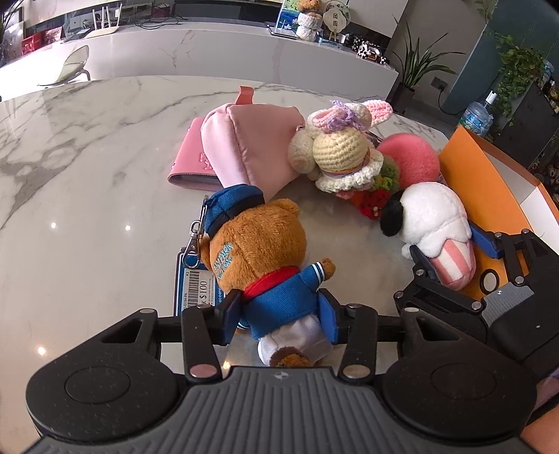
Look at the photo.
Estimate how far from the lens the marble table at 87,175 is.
Roughly 8.4 in

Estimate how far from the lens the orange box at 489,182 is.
Roughly 8.1 in

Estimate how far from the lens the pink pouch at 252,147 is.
Roughly 7.5 in

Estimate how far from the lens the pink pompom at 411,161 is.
Roughly 9.5 in

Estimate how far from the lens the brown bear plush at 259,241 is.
Roughly 5.4 in

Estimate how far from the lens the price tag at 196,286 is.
Roughly 6.2 in

